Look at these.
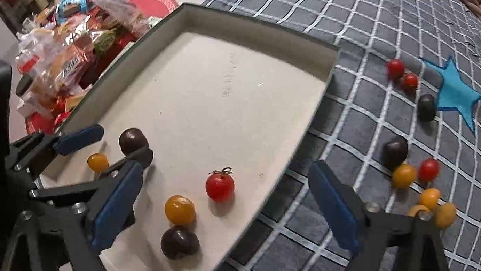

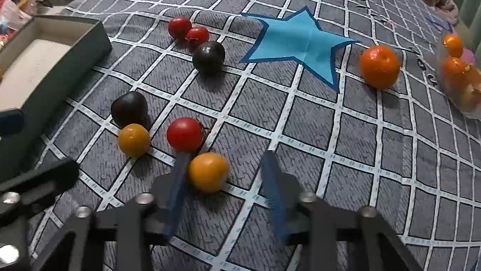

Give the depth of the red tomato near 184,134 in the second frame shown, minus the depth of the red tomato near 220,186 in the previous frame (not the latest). -2.2 cm
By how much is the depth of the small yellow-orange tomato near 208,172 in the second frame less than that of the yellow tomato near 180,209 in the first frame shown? 3.2 cm
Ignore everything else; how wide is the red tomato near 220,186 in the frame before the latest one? 2.2 cm
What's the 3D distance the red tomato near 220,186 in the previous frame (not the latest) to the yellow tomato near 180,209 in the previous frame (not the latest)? 3.4 cm
